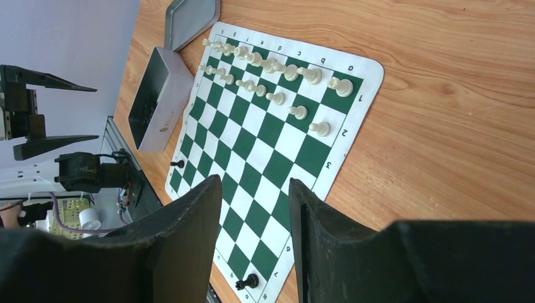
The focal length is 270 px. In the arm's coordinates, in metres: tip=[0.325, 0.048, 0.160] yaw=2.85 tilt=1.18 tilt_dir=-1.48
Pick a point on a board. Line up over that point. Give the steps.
Board: at (246, 142)
Where the gripper would land: (365, 185)
Gap right in the image ~ -0.169 m
Gap up in the image ~ 0.064 m
Image right, in the arm's axes = (cos(yaw), sin(yaw)) = (cos(2.85), sin(2.85)) = (-0.958, 0.287)
Image up, in the arm's axes = (-sin(yaw), cos(yaw)) = (-0.287, -0.958)
Move = gap right * image right + gap up * image up = -0.169 * (-0.958, 0.287) + 0.064 * (-0.287, -0.958) = (0.144, -0.110) m
Goal = tip + move = (0.325, 0.048) + (0.144, -0.110) = (0.469, -0.062) m
Distance to move = sqrt(0.144**2 + (-0.110)**2) = 0.181 m
Lined up before the move (within 0.02 m)? 0.181 >= 0.02, so no
